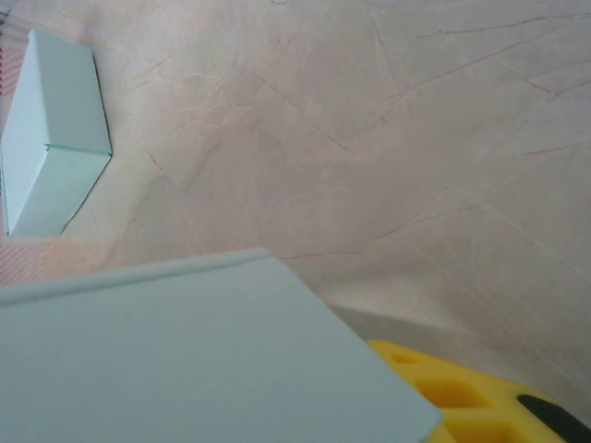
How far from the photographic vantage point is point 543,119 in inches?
3.49

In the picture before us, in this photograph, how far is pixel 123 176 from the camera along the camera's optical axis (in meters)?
0.26

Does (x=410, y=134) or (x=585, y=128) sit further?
(x=410, y=134)

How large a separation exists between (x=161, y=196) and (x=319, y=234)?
0.12 m

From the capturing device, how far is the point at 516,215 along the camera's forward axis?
92mm

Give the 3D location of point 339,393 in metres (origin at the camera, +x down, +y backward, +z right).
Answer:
(0.028, -0.060, 0.008)

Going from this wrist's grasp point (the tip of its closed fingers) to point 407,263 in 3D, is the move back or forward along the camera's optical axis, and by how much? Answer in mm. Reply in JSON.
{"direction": "forward", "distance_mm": 20}

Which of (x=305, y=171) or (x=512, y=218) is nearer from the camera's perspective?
(x=512, y=218)

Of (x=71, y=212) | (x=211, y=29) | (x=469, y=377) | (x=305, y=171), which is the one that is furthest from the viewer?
(x=71, y=212)

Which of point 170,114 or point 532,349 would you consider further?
point 170,114

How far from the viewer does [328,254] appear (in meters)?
0.13

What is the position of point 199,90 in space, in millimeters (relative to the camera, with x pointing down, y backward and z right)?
(-70, -191, -49)

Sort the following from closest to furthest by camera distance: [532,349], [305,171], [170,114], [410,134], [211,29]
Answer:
[532,349], [410,134], [305,171], [211,29], [170,114]

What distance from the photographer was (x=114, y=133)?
10.58 inches

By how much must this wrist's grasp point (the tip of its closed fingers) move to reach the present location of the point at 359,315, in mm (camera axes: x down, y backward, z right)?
(-3, -31, 22)

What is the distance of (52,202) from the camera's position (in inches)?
11.75

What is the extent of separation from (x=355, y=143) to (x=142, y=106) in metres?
0.17

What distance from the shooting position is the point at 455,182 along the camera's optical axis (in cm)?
10.3

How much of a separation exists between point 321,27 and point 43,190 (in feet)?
0.83

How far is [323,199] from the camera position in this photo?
13.5 centimetres

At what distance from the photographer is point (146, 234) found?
232mm

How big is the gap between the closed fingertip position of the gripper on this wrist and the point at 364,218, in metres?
0.05

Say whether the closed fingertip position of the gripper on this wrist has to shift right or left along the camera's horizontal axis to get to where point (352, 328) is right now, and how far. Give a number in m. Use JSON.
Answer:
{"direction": "right", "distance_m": 0.020}

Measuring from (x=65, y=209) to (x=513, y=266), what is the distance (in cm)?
33.8

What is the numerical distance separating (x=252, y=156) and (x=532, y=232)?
111 millimetres

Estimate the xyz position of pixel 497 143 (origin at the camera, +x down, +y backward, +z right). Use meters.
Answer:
(-0.021, -0.095, 0.055)

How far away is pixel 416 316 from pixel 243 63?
13.1 cm
